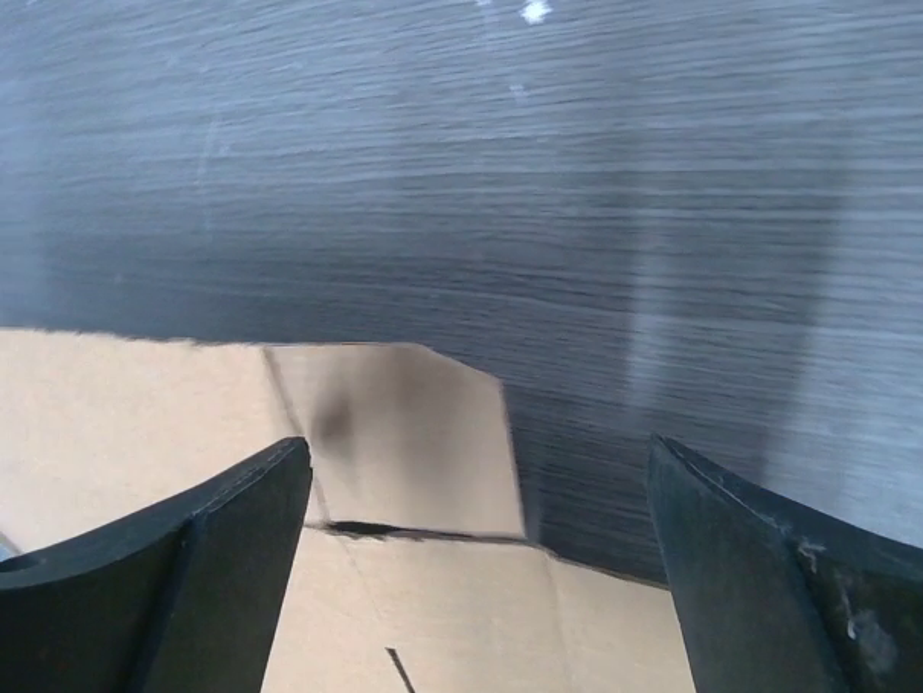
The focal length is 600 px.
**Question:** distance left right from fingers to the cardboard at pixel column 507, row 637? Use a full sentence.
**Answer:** The lateral shift required before the jaws line up with the cardboard at pixel column 507, row 637 is 0.013 meters to the right.

